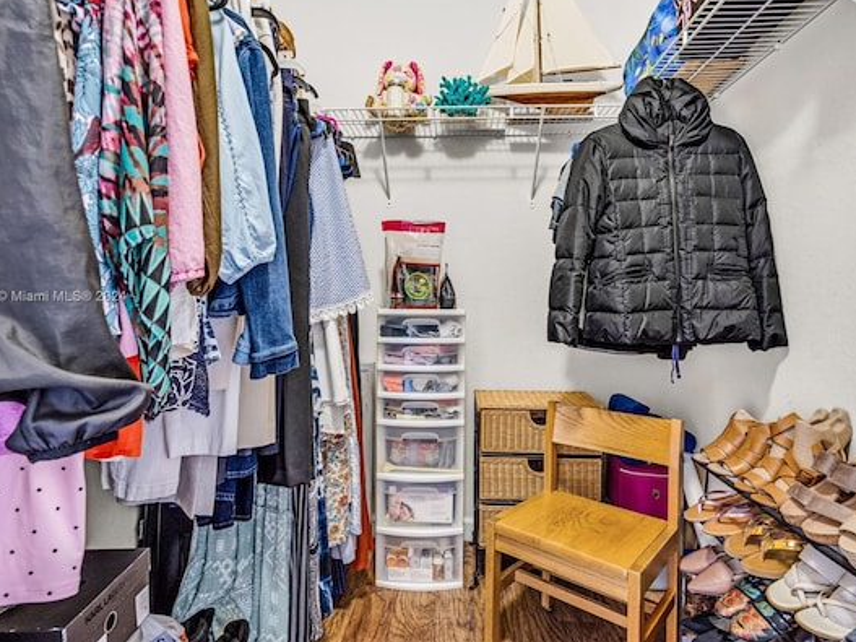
true width of the clothes on hangers near [665, 233]	54 centimeters
physical length of the denim jacket near [265, 277]	60 centimeters
lens-to-denim jacket near [265, 277] distance	108 centimeters
breadth of the white sandal near [804, 581]	8 centimeters
